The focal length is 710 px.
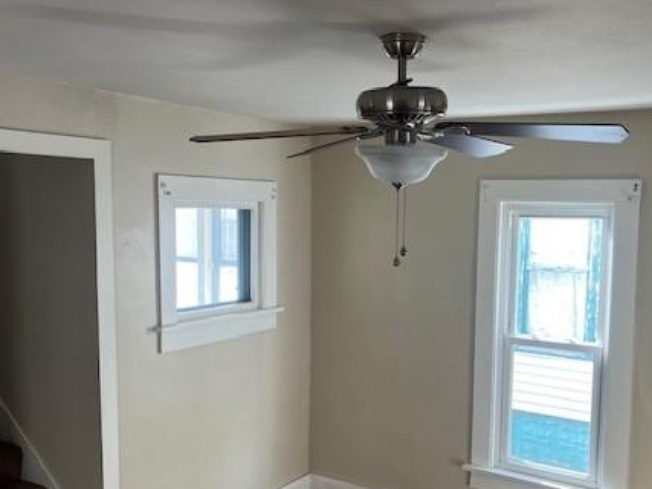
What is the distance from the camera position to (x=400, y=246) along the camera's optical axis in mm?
4290

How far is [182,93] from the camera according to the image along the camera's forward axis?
10.7ft

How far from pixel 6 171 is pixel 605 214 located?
304 cm

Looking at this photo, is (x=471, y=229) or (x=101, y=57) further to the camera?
(x=471, y=229)

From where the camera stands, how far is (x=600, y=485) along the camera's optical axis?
370 cm

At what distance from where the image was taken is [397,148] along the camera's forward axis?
206 cm

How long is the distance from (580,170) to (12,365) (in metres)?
3.11

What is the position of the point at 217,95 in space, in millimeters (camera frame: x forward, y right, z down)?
(3262, -493, -675)

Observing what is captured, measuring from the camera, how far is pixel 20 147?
9.46 ft

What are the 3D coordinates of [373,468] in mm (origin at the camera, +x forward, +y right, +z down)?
(4457, 299, 1416)

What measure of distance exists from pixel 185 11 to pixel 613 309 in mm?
2700

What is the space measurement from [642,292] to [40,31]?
2952 millimetres

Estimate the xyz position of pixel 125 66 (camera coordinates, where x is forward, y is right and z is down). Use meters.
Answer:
(2.62, -0.73, -0.65)

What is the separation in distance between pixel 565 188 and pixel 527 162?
0.82 ft

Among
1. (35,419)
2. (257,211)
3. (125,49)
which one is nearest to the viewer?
(125,49)

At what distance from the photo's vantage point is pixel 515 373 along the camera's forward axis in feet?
13.0

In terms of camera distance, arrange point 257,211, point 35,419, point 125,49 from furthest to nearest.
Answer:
point 257,211, point 35,419, point 125,49

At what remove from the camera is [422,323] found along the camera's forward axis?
4.23 m

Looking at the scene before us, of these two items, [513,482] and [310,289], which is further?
[310,289]

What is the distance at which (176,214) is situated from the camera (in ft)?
12.0

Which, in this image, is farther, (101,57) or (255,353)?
(255,353)

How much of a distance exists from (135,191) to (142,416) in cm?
110

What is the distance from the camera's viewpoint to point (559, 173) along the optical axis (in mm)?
3763
